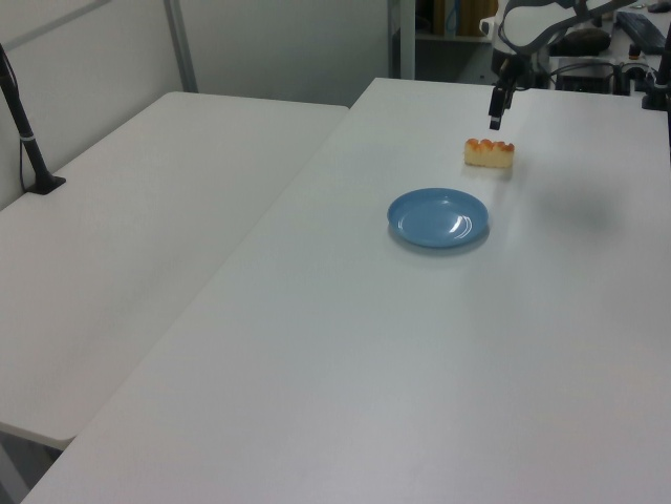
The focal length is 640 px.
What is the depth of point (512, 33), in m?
1.12
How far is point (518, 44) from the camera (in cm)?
112.2
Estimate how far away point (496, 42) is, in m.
1.26
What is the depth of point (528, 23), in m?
1.09
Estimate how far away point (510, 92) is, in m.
1.32
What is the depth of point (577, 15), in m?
1.03
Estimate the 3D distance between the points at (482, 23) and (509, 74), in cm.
12.0
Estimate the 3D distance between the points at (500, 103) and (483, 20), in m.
0.17
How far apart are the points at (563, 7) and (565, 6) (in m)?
0.004
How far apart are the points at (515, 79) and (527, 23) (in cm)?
25.8
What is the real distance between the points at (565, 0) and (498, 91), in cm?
27.3
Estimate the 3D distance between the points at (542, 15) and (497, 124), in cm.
31.0
